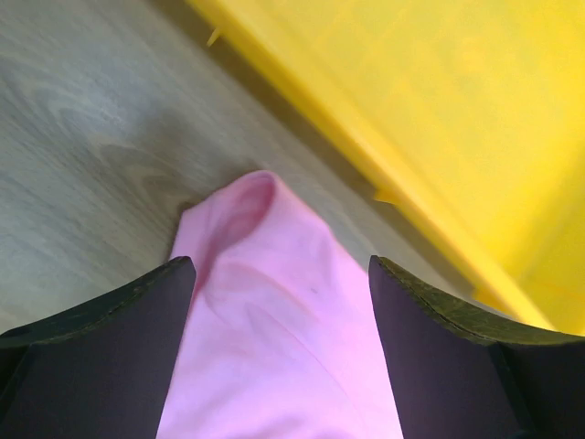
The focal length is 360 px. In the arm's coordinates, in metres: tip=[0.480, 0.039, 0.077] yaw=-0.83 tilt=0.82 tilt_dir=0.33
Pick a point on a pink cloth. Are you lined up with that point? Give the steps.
Pink cloth: pixel (281, 357)
Spot straight below the gripper: (244, 239)
Offset right in the image: about 0.023 m
Offset up in the image: about -0.081 m
Image right, in the arm's axes = (cos(yaw), sin(yaw)) = (cos(-0.83), sin(-0.83)) = (0.675, -0.738)
Image up, in the arm's axes = (-sin(yaw), cos(yaw)) = (0.738, 0.675)
Move = offset right * image right + offset up * image up = 0.023 * (0.675, -0.738) + (-0.081) * (0.738, 0.675) = (-0.044, -0.072) m
Target = tip + move = (0.480, 0.039) + (-0.044, -0.072) = (0.436, -0.033) m
Distance to move = sqrt((-0.044)^2 + (-0.072)^2) = 0.084 m
Lined up (within 0.02 m)? 0.084 >= 0.02, so no
